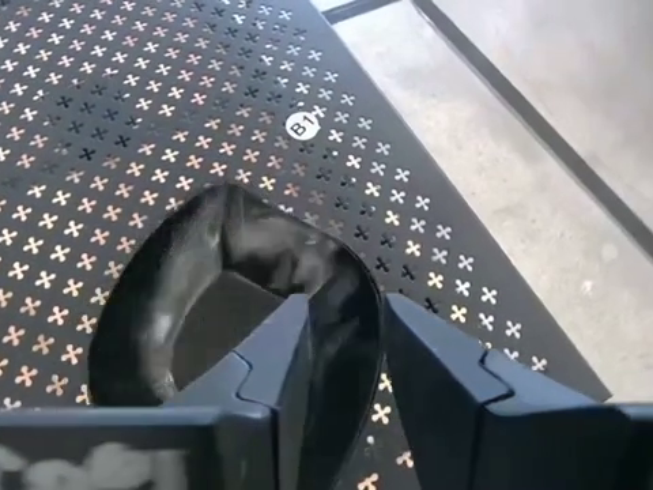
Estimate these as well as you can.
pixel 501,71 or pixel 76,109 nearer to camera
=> pixel 76,109
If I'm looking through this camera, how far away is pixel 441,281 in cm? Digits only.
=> 18.0
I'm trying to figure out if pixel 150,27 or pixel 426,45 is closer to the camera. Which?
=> pixel 150,27
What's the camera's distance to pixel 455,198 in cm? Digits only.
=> 19.5
